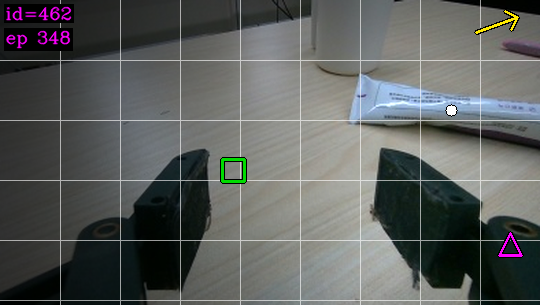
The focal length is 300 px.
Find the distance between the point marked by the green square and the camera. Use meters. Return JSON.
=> {"answer_m": 0.194}
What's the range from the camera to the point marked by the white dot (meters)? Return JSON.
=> {"answer_m": 0.205}
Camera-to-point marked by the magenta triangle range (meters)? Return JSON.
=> {"answer_m": 0.059}
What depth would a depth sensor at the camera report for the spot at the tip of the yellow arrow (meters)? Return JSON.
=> {"answer_m": 0.487}
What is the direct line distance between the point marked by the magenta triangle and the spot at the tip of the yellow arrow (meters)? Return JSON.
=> {"answer_m": 0.611}
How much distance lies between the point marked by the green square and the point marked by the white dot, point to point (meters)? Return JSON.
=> {"answer_m": 0.156}
